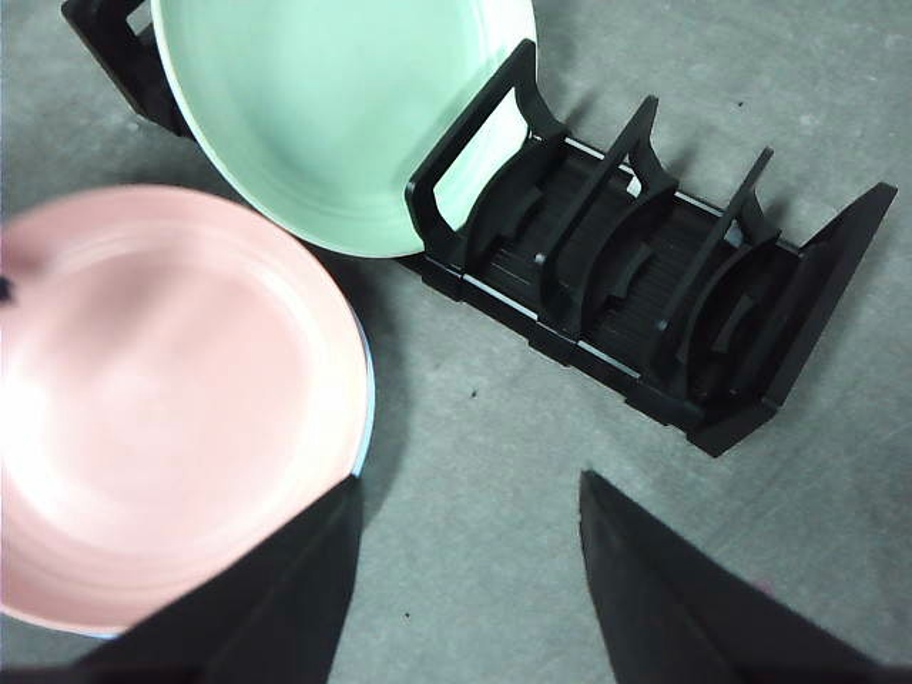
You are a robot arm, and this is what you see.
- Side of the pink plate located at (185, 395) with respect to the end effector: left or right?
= left
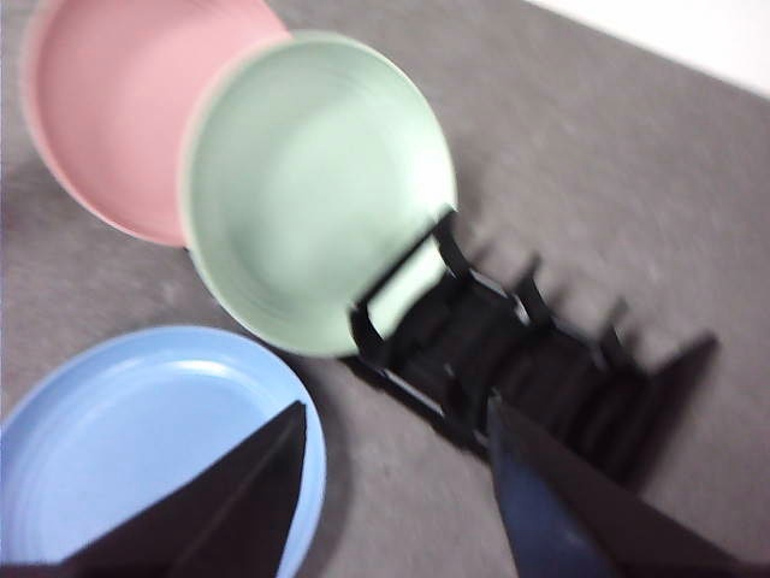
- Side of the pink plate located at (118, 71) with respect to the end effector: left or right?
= left
